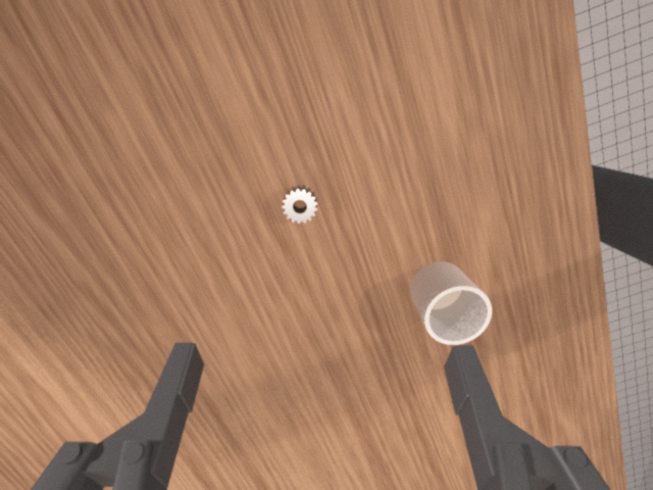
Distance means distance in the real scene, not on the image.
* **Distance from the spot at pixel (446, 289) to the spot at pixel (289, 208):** 151 millimeters
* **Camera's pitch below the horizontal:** 69 deg
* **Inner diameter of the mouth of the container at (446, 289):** 52 millimeters
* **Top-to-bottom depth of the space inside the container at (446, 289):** 53 millimeters
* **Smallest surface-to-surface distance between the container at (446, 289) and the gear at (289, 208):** 120 millimeters
